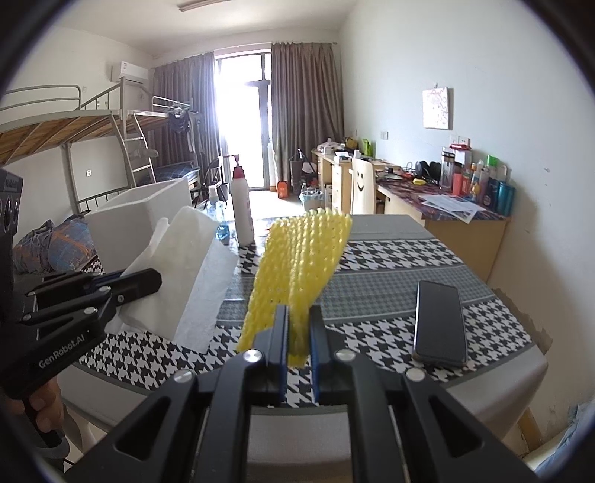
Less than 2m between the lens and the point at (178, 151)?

nope

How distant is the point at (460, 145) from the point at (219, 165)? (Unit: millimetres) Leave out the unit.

2772

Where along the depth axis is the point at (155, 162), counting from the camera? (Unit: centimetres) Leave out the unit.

328.6

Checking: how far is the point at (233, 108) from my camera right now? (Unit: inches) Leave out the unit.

125.5

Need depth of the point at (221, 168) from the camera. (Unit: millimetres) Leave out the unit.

3192

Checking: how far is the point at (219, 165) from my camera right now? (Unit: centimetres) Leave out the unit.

278.8

